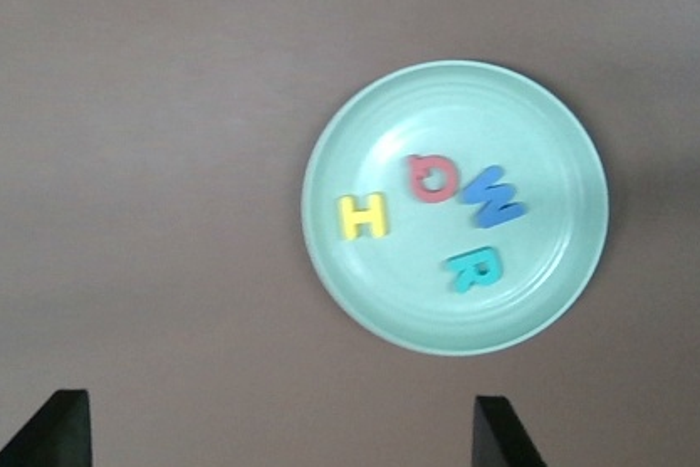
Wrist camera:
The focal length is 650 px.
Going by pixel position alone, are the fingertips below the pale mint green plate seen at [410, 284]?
Yes.
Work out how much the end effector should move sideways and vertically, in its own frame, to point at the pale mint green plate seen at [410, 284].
2.8 inches right / 1.5 inches down.
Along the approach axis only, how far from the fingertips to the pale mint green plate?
Around 11.8 inches.
